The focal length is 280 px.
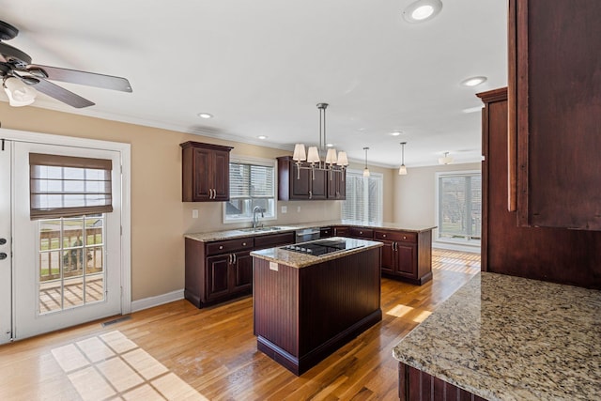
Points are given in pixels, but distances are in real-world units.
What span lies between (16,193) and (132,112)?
1.40 meters

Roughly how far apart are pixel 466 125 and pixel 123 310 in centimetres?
518

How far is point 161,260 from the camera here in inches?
149

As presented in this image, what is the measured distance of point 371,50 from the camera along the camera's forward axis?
1932mm

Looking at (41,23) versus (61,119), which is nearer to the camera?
(41,23)

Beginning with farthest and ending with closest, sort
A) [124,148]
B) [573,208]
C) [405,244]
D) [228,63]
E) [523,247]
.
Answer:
[405,244]
[124,148]
[228,63]
[523,247]
[573,208]

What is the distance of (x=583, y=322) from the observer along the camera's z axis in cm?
108

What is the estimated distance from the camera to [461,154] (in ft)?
21.8

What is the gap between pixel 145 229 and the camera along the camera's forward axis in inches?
143

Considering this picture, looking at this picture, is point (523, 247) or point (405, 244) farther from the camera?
point (405, 244)

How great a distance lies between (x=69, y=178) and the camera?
3.07m

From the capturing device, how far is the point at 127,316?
339 centimetres

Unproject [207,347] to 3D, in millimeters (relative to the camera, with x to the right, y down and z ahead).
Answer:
(-905, 1419, 2699)

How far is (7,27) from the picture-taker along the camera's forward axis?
162 cm

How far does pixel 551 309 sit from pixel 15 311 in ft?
14.1

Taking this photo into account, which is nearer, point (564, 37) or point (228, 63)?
point (564, 37)

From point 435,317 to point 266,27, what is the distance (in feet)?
5.91

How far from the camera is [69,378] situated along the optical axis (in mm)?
2209

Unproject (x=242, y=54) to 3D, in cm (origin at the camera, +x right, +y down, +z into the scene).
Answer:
(-42, -105, 201)

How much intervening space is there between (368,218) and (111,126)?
20.8 ft

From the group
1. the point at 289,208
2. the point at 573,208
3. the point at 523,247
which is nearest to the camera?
the point at 573,208

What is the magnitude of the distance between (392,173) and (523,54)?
330 inches

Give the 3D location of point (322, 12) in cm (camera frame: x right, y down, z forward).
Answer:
(12, -104, 154)
